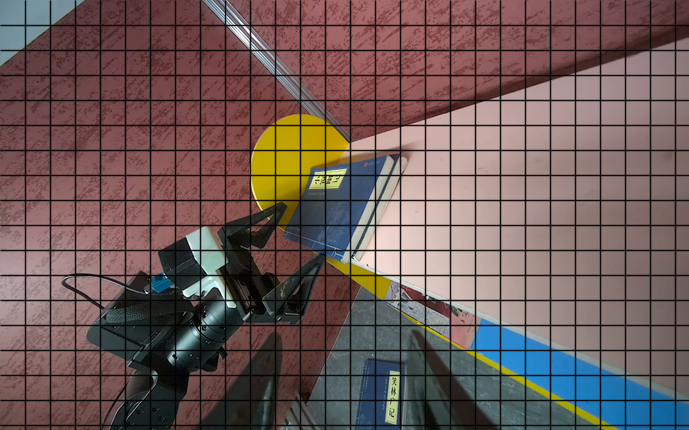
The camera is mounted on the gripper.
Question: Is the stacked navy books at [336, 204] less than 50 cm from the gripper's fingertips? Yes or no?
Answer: Yes

